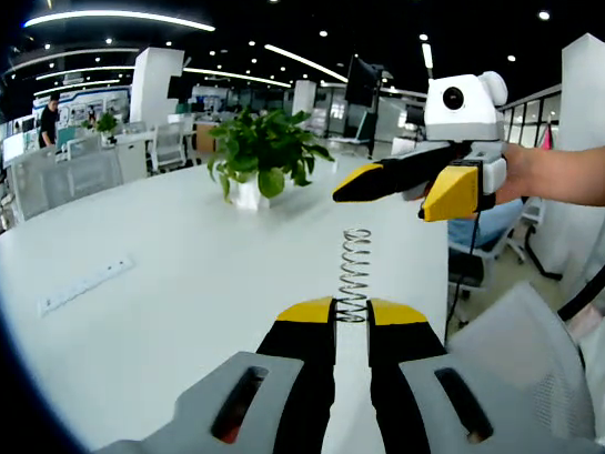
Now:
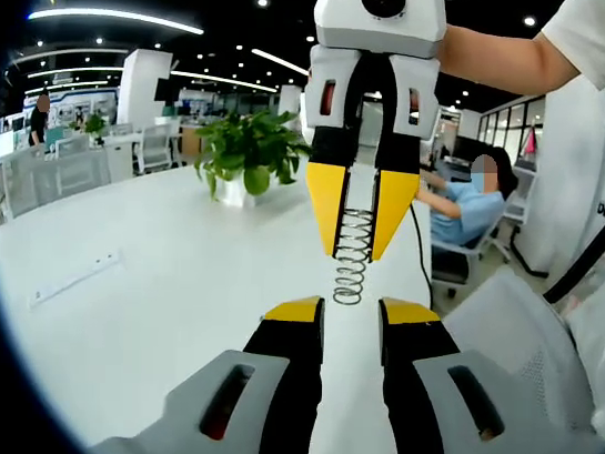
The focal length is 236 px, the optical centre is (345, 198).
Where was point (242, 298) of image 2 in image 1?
[256, 307]
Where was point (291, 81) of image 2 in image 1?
[305, 76]
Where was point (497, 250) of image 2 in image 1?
[512, 250]
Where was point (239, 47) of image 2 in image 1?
[251, 43]
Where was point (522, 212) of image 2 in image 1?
[538, 212]
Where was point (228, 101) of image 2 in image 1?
[242, 97]
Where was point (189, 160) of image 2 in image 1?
[203, 157]
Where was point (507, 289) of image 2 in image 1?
[526, 307]
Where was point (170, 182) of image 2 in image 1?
[183, 183]
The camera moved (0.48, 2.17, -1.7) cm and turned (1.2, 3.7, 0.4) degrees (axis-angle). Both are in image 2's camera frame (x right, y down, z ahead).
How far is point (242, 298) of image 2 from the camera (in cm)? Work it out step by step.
Same point in image 1: (256, 307)
Lens distortion: too large to triangulate
Depth by eye: about 33.1 cm
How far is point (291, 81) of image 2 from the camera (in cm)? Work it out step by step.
Same point in image 1: (305, 76)
Lens distortion: too large to triangulate
Depth by eye: about 560.7 cm
